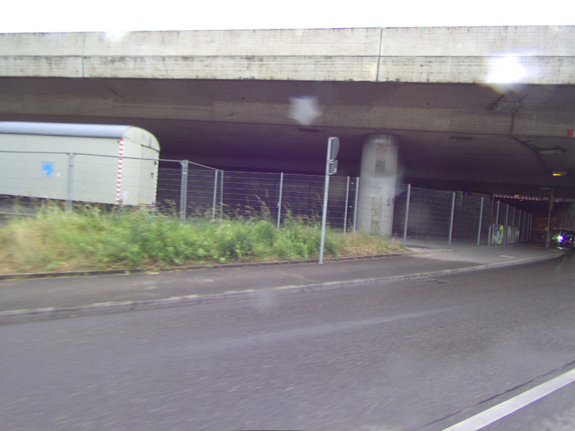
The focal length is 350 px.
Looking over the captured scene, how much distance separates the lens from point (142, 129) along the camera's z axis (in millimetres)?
11599

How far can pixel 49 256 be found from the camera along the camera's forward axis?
6.59 metres

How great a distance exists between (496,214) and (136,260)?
1825 centimetres

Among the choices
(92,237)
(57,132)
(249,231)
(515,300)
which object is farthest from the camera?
(57,132)

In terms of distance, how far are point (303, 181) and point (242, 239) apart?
29.7 metres

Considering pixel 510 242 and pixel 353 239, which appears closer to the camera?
pixel 353 239

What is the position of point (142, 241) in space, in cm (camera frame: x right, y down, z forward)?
(-315, 54, 754)

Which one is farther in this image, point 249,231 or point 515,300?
point 249,231

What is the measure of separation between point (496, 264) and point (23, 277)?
1241 cm

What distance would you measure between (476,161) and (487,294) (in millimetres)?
17430

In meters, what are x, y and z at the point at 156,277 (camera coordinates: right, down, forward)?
(-2.51, 1.14, 6.66)

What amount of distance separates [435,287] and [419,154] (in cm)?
1497

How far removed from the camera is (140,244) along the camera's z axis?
24.4ft

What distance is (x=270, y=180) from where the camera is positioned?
38.3 m

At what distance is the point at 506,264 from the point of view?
11460mm

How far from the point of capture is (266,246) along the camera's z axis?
924 cm

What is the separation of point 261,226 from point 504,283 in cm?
613

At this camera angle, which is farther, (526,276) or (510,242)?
(510,242)

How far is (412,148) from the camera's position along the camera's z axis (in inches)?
751

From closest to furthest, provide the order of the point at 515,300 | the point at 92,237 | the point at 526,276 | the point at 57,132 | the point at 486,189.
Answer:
the point at 515,300 → the point at 92,237 → the point at 526,276 → the point at 57,132 → the point at 486,189

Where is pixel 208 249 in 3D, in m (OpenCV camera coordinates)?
(-1.85, 0.76, 8.11)

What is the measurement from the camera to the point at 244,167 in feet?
111

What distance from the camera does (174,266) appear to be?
24.3 ft
